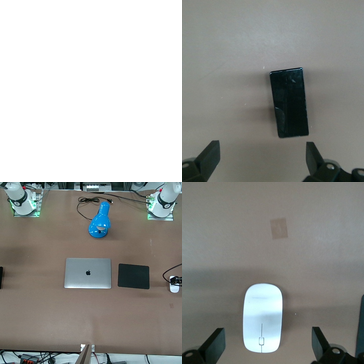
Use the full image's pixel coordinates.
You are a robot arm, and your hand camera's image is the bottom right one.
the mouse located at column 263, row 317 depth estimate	223 mm
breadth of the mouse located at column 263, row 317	60 mm
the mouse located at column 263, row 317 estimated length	111 mm
